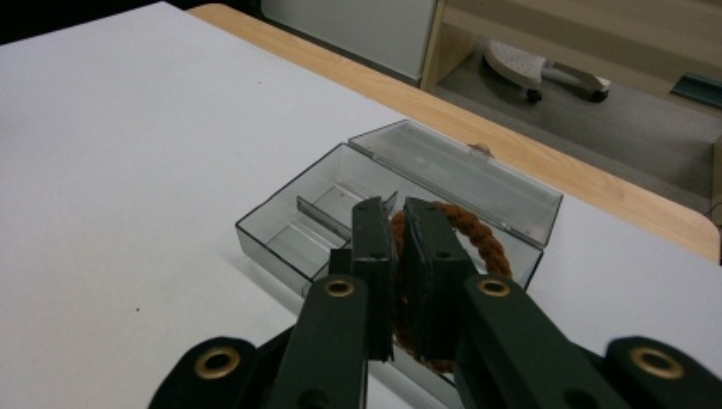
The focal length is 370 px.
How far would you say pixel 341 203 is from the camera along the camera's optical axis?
12.96 inches

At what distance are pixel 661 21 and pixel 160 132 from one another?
50.58 inches

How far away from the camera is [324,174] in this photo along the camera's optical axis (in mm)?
319

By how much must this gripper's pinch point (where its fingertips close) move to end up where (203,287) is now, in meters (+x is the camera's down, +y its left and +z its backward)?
(0.051, 0.122, -0.154)

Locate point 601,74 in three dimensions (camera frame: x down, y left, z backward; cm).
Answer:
(-41.7, -77.0, -116.3)

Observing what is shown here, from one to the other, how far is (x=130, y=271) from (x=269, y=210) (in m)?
0.111

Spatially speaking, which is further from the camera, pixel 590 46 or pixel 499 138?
pixel 590 46

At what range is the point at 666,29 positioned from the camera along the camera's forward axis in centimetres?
101.3

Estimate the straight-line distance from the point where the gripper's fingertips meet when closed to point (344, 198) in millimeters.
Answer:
223

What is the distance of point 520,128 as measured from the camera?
5.073ft

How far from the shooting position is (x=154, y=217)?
30.4cm

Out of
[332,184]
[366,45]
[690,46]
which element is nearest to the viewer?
[332,184]

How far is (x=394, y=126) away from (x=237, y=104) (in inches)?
7.04

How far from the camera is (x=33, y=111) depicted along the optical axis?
14.98 inches

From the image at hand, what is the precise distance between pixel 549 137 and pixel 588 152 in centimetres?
16.0

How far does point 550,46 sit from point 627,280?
1.135 metres

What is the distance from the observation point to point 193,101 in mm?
416

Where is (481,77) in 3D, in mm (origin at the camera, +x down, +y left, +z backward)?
(-627, -595, -1804)

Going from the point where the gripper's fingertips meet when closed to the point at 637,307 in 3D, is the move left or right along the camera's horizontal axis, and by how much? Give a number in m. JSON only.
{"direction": "right", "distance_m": 0.208}

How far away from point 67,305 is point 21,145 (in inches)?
7.84

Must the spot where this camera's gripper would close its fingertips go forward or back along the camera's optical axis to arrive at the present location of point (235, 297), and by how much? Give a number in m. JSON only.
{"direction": "forward", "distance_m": 0.151}

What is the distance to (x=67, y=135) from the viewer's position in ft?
1.185

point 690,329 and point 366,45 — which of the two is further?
point 366,45

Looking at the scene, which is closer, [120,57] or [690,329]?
[690,329]

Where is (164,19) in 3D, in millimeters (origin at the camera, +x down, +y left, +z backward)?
(-277, 291, -547)

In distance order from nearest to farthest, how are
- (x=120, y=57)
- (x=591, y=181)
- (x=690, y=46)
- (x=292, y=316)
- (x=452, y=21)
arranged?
(x=292, y=316) < (x=591, y=181) < (x=120, y=57) < (x=690, y=46) < (x=452, y=21)

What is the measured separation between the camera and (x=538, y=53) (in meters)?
1.231
